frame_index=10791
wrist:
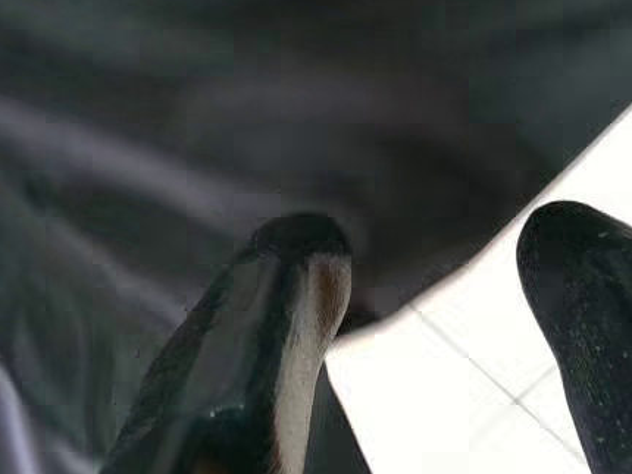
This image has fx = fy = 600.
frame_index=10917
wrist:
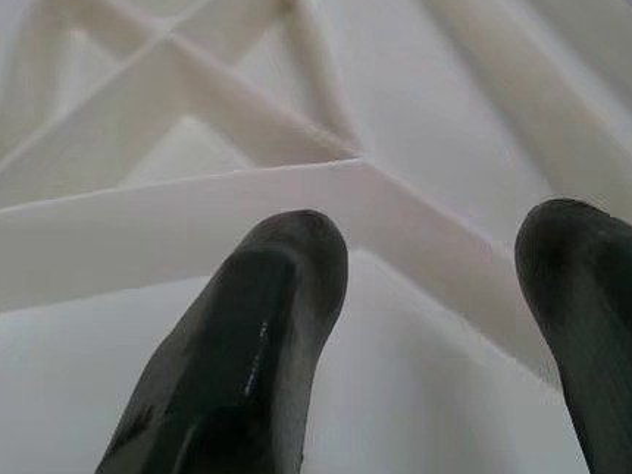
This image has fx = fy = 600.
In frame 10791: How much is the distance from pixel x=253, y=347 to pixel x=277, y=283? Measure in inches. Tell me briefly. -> ~0.4 inches
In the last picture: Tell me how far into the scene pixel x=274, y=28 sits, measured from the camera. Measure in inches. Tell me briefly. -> I'd say 7.8 inches.
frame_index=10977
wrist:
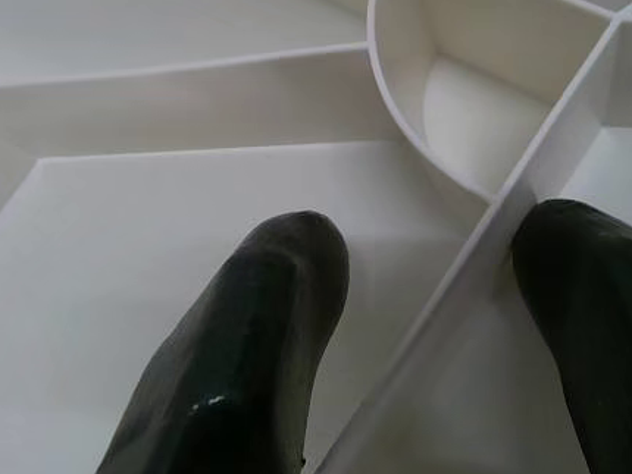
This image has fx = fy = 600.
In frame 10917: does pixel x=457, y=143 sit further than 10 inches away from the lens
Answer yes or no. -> No.
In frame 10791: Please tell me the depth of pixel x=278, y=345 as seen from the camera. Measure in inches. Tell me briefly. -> It's about 2.6 inches away.
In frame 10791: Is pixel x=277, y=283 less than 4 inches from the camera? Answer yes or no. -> Yes.
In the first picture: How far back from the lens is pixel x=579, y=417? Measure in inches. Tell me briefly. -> About 3.0 inches from the camera.
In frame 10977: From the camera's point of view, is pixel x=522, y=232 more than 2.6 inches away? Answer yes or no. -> Yes.
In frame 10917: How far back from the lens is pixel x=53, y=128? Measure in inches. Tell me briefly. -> 5.7 inches from the camera.
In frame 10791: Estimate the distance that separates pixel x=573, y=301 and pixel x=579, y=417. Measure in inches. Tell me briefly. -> 0.6 inches
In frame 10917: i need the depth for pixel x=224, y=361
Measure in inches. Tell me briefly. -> It's about 2.4 inches away.
